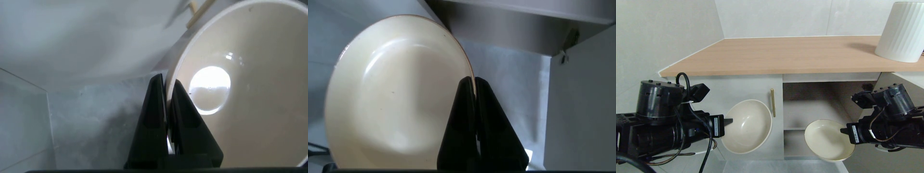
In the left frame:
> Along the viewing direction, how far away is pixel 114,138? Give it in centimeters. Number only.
74.5
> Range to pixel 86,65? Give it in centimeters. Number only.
43.4
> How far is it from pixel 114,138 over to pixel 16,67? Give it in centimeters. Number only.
50.0
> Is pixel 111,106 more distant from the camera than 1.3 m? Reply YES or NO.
NO.
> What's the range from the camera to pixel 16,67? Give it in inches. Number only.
13.8
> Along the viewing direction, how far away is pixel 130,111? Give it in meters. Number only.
0.789
